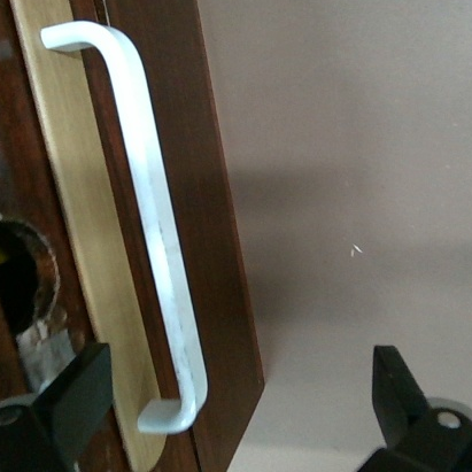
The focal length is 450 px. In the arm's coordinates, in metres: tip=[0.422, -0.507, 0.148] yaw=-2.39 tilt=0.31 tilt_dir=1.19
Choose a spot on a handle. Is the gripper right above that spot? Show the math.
Handle: pixel (165, 415)
Spot straight below the gripper: (318, 241)
Gap right in the image: about -0.038 m
Gap up in the image: about -0.032 m
Image right, in the arm's axes = (cos(yaw), sin(yaw)) = (cos(-2.39), sin(-2.39)) = (-0.731, -0.683)
Image up, in the arm's axes = (-sin(yaw), cos(yaw)) = (0.683, -0.731)
Move = gap right * image right + gap up * image up = -0.038 * (-0.731, -0.683) + (-0.032) * (0.683, -0.731) = (0.006, 0.049) m
New position = tip + move = (0.422, -0.507) + (0.006, 0.049) = (0.428, -0.458) m
Length of the move = sqrt(0.006^2 + 0.049^2) = 0.049 m
Lined up (within 0.02 m)? 0.049 >= 0.02, so no
